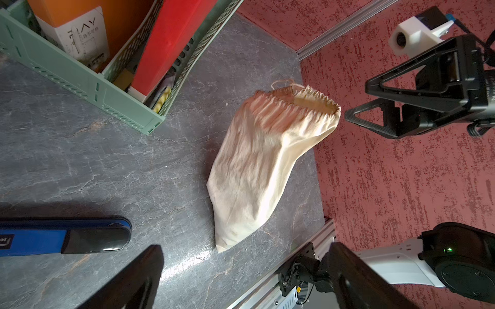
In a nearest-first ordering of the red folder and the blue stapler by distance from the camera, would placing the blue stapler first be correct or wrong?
wrong
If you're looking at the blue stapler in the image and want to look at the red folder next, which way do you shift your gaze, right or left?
right
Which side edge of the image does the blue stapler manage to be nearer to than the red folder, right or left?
left
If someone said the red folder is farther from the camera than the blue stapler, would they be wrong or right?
wrong
